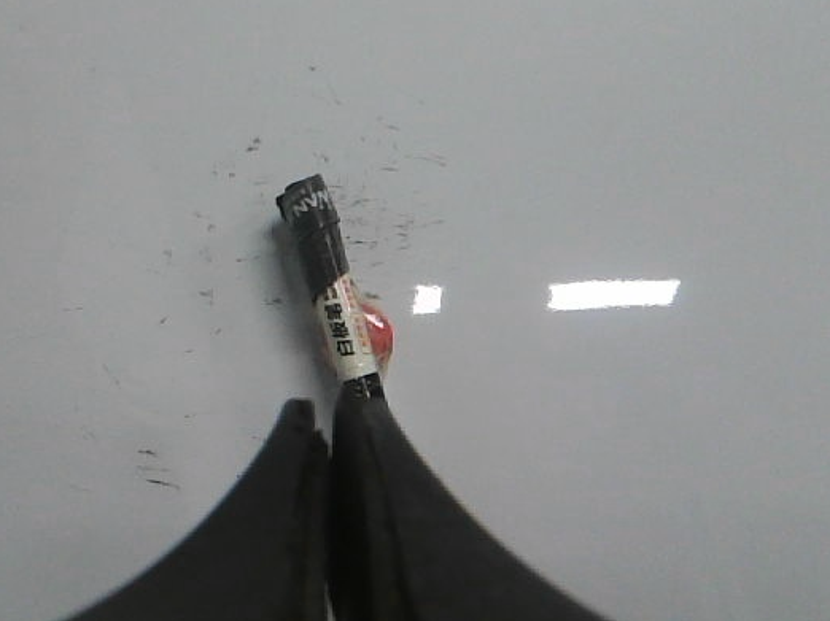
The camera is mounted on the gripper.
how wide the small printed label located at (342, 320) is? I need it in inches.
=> I'd say 0.6in.
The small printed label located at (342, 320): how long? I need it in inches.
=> Looks like 1.3in.
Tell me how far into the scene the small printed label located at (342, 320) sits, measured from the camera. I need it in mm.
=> It's 277mm away.
